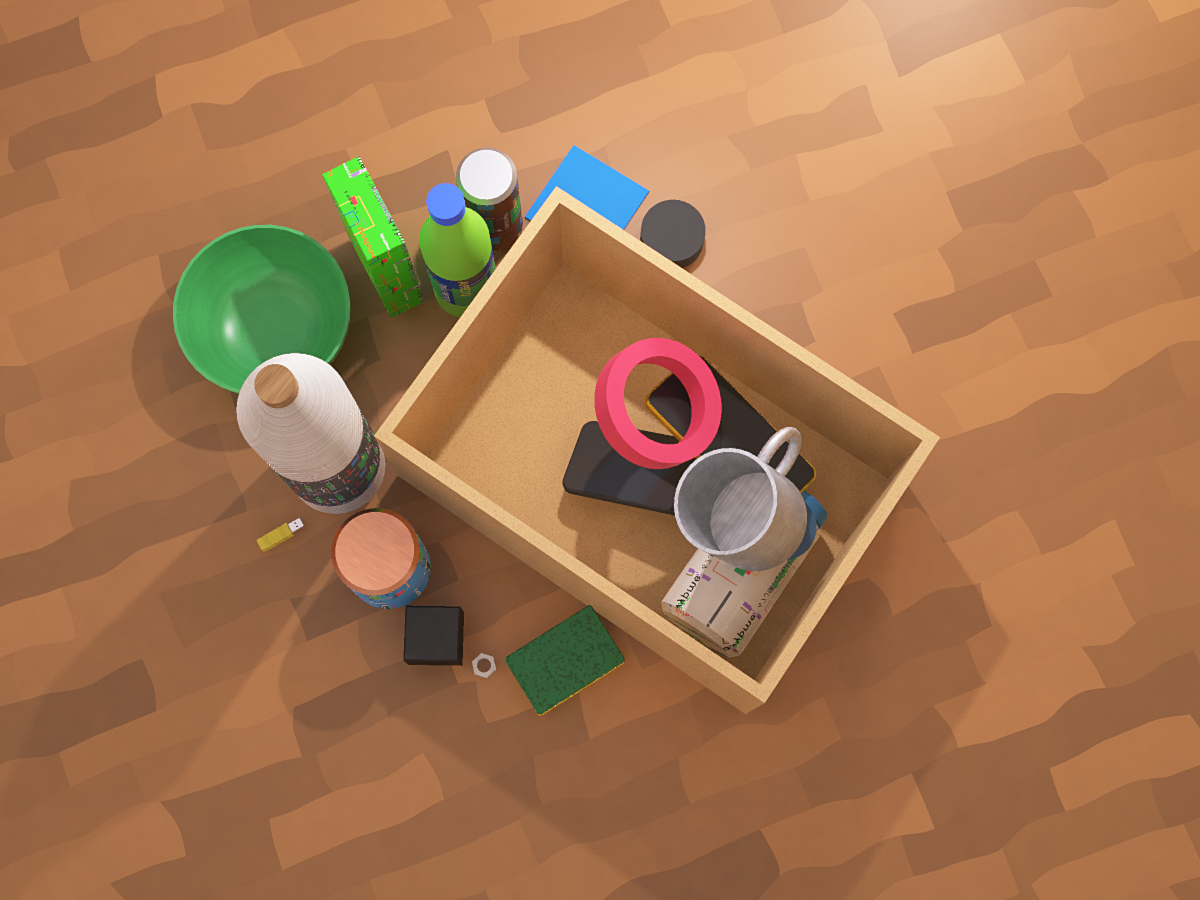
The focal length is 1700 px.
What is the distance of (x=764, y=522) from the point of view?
140.7cm

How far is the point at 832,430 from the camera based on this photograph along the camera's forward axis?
1.519m

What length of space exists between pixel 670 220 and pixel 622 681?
0.425 metres

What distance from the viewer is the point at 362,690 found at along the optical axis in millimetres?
1508

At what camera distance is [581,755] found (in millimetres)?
1497

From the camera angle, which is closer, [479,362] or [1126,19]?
[479,362]

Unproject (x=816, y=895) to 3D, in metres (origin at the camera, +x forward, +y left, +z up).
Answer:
(1.474, -0.188, -0.386)

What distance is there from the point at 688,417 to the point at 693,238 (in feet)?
0.665

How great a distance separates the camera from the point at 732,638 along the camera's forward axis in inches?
56.85

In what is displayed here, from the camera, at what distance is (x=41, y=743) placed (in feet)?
4.912

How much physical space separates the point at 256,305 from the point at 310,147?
163 mm

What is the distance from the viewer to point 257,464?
1.549 metres

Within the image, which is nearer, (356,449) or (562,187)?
(356,449)

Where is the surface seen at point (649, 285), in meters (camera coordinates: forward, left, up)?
(1.473, -0.043, 0.143)

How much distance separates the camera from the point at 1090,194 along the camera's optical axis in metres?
1.606

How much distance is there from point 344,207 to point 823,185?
466mm

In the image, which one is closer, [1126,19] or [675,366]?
[675,366]
